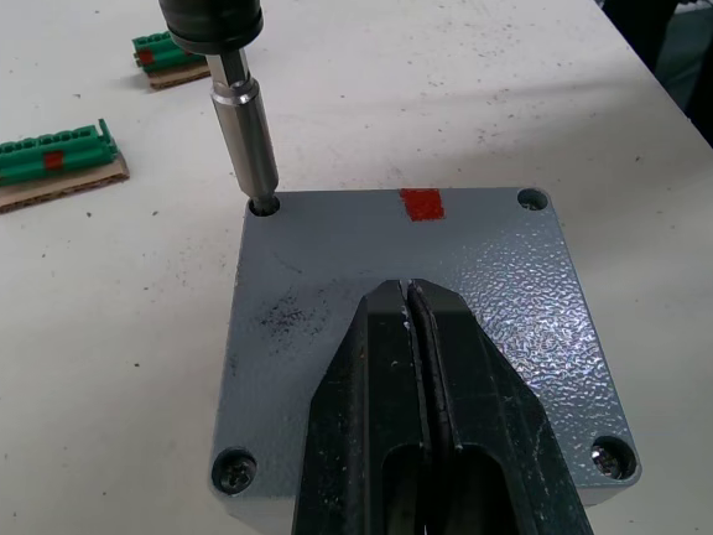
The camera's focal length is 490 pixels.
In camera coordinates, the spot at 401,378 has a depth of 2.7 in.
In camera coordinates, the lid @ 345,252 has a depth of 4.5 in.
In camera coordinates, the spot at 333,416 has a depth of 2.7 in.
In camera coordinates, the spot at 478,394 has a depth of 2.6 in.
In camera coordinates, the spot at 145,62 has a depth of 8.9 in.
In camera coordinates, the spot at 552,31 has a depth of 10.7 in.
